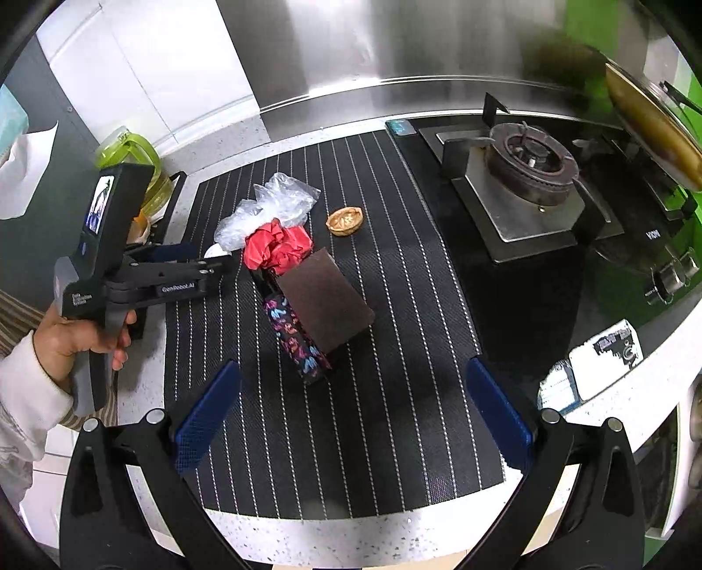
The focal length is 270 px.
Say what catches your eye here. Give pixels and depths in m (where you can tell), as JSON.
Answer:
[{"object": "box", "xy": [303, 346], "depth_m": 0.196}, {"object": "gas stove", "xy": [531, 171], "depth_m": 0.217}, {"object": "red paper", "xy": [276, 247], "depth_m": 0.222}, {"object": "tilted glass pan lid", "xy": [653, 127]}]

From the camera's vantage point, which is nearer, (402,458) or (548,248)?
(402,458)

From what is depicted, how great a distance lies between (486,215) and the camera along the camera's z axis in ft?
0.785

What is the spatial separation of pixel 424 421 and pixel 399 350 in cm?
6.0

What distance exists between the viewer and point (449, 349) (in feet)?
0.654

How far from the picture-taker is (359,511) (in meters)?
0.151

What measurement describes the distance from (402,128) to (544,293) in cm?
28.3

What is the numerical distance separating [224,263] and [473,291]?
0.236 meters

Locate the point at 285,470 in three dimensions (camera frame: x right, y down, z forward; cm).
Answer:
(-5.2, 14.9, 17.3)

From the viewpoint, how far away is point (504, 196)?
245 millimetres

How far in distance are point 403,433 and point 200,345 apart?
0.204 m

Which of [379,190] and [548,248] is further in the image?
[379,190]

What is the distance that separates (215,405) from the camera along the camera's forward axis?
8.3 centimetres

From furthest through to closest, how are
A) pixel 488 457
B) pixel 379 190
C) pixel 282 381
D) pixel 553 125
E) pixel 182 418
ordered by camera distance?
pixel 553 125, pixel 379 190, pixel 282 381, pixel 488 457, pixel 182 418

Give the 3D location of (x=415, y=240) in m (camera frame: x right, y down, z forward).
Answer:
(0.061, -0.042, 0.249)

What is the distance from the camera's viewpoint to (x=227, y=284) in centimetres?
26.1

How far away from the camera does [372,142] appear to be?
33.4cm

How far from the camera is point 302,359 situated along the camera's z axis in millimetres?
191
